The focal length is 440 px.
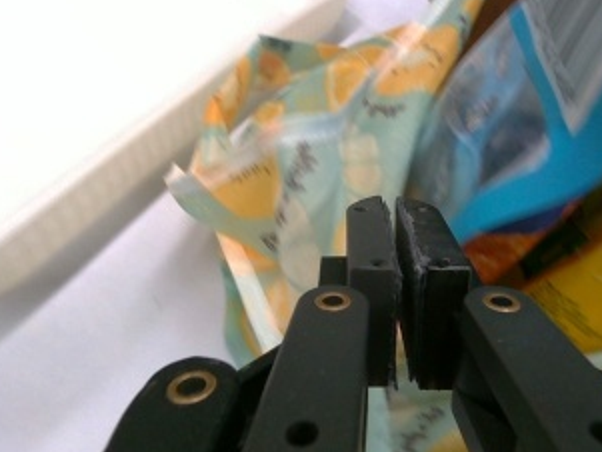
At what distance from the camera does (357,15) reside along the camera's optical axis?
1.121 ft

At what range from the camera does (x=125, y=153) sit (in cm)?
18.7

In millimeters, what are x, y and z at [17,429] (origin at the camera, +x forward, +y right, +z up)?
(160, -98, -70)

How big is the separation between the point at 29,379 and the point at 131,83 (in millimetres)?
156

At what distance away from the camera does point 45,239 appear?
0.577 ft

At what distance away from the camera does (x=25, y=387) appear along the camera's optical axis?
167mm

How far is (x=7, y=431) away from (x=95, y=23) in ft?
0.709

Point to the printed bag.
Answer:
(323, 157)

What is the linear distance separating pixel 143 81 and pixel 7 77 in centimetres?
6.2

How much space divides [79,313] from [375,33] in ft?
0.923

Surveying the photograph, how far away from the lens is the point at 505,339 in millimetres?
61

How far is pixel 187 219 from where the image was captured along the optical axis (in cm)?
21.7

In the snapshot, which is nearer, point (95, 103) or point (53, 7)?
point (95, 103)

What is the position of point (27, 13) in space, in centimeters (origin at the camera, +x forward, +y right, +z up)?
(25.5, -15.0, 11.7)

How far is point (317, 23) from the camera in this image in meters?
0.288

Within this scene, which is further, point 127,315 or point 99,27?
point 99,27

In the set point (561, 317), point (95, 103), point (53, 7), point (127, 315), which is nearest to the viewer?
point (561, 317)

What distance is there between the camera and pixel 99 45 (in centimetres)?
25.6
